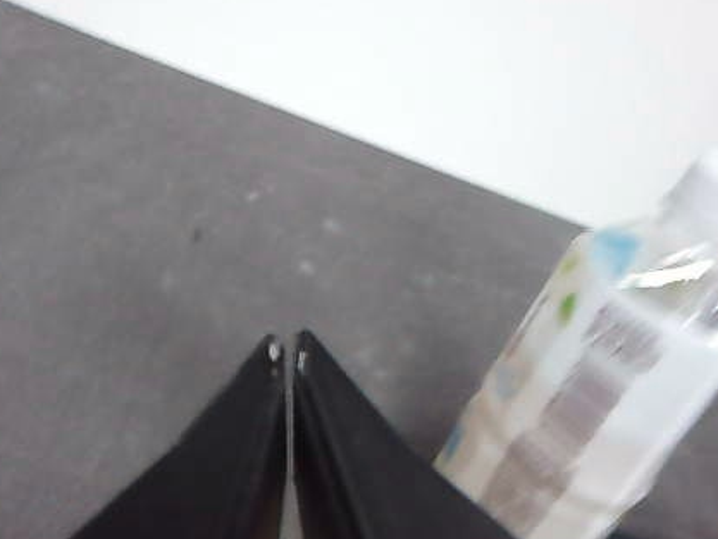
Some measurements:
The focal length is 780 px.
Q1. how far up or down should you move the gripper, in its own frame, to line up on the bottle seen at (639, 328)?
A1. 57 millimeters down

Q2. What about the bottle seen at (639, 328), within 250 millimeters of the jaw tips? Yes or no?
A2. Yes

